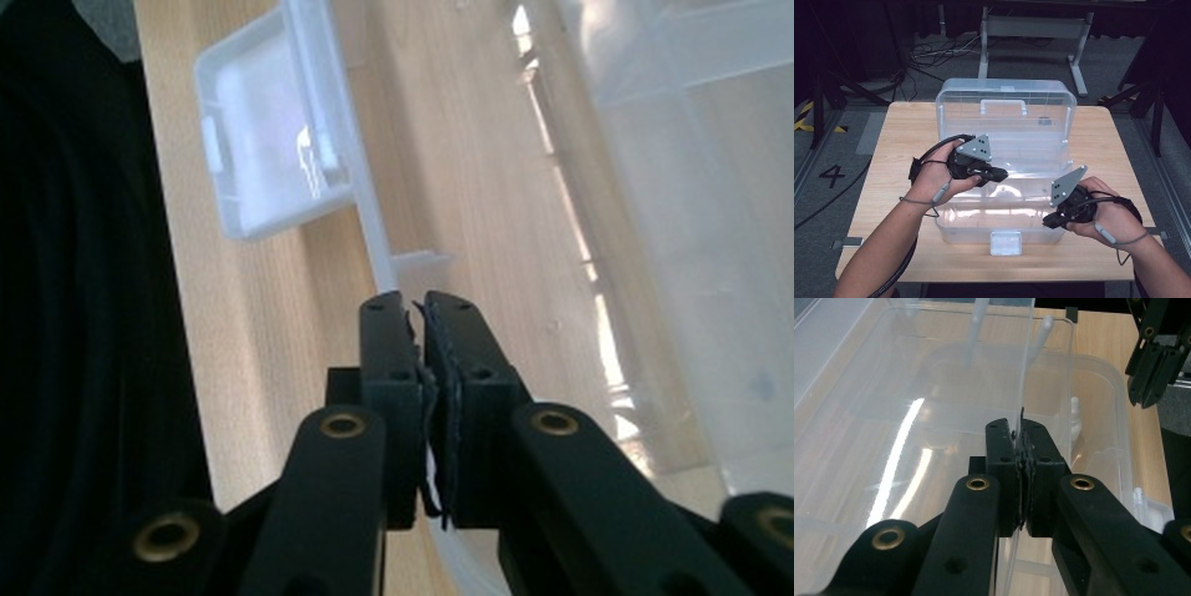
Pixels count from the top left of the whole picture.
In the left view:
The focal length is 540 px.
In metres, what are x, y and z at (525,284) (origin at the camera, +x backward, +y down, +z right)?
(-0.242, -0.006, 0.056)

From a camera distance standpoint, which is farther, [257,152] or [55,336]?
[55,336]

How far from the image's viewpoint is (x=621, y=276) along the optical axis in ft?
0.801

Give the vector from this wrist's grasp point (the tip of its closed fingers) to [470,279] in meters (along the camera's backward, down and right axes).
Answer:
(-0.128, -0.015, 0.029)

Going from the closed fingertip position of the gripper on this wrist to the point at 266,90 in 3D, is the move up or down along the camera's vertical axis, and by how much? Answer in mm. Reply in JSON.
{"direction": "up", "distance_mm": 76}

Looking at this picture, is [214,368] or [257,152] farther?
[214,368]

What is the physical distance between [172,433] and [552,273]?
0.629ft

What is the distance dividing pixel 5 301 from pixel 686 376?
28.8cm

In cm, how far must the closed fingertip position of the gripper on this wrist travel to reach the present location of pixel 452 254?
13.4

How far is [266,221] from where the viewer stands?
0.167m

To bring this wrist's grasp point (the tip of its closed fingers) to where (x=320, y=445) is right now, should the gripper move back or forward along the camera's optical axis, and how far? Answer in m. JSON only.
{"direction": "back", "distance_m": 0.049}

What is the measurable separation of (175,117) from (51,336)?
11.3cm

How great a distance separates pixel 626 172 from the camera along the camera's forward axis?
25.2 centimetres

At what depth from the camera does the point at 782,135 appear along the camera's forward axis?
0.259 m

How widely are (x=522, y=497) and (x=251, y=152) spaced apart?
148 millimetres

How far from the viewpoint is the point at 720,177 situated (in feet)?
0.833

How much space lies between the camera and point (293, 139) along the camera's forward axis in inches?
6.73

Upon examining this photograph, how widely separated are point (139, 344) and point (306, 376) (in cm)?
8.2

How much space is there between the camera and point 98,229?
0.240 meters

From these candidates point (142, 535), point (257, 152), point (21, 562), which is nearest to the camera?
point (142, 535)

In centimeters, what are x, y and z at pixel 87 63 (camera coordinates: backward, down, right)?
(-27.6, -12.5, -16.4)

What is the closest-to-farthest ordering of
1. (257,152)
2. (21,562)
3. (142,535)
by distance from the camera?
(142,535) → (257,152) → (21,562)

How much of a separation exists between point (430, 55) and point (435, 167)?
5.6 centimetres

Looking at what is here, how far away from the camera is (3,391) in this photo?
8.29 inches

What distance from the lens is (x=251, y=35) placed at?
17.7 centimetres

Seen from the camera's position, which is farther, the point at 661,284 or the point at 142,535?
the point at 661,284

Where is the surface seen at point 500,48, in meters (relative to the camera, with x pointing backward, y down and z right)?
(-0.260, -0.119, 0.049)
